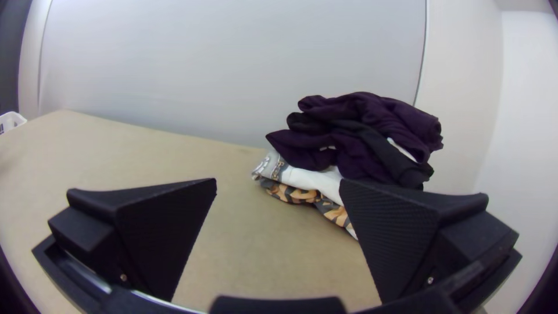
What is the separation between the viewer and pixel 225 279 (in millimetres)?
166

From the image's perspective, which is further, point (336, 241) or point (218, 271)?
point (336, 241)

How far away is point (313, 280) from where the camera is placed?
18.3cm

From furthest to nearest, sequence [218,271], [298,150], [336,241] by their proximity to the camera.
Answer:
[298,150], [336,241], [218,271]

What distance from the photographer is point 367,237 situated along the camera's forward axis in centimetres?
7.4

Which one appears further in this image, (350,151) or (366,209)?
(350,151)

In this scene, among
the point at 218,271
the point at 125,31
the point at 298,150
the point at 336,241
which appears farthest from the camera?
the point at 125,31

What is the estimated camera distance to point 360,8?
0.535 meters

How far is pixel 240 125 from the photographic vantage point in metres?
0.601

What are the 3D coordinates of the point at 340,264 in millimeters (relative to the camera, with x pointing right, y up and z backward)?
(79, -171, -210)

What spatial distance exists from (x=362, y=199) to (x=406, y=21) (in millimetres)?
793

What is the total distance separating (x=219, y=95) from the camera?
572 millimetres

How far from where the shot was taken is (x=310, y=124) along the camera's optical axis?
334mm

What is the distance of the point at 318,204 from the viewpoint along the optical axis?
0.293m

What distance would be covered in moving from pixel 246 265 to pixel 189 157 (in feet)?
0.982

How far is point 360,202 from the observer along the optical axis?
0.083 m

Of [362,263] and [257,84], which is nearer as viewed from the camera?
[362,263]

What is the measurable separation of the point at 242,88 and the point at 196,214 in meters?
0.527

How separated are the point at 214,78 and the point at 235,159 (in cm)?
26.0

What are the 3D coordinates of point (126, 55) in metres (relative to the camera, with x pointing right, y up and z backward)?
(-0.524, 0.266, -0.494)

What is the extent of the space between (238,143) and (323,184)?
38.5 cm

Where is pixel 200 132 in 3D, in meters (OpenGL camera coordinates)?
(-0.248, 0.003, -0.591)

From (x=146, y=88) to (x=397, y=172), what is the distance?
693mm
